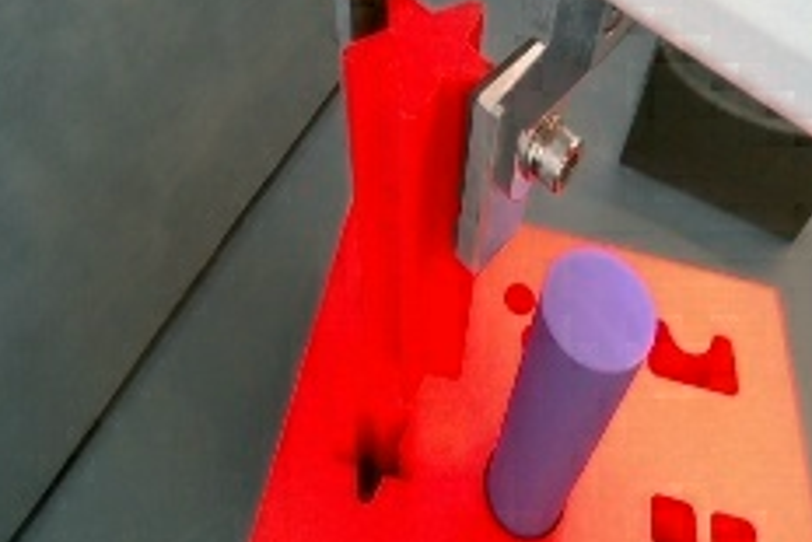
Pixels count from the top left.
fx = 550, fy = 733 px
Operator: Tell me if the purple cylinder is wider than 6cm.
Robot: Nope
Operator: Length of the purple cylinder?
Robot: Approximately 9.9cm
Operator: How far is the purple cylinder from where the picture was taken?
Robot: Approximately 15.6cm
